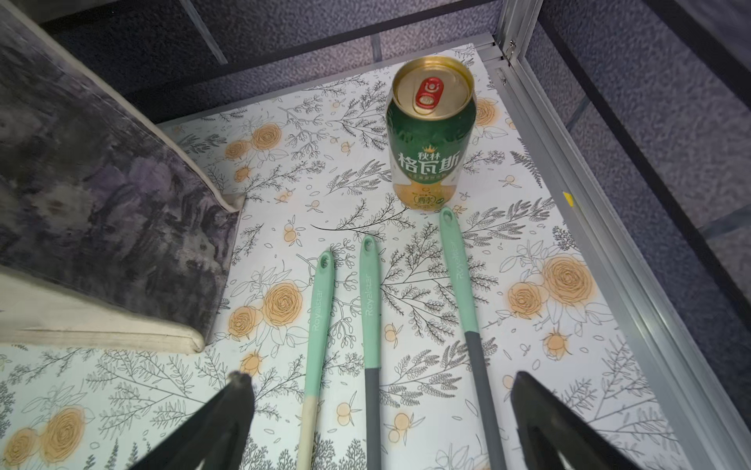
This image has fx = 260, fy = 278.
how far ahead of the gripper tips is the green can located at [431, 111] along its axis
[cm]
The green can located at [431, 111] is 12.7 centimeters ahead.

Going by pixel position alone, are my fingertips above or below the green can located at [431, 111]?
The fingertips appear below the green can located at [431, 111] in the photo.

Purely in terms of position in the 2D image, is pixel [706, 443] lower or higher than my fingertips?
Pixel [706, 443] is lower in the 2D image.

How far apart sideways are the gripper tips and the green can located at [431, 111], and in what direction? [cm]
Around 3.3 centimeters right.

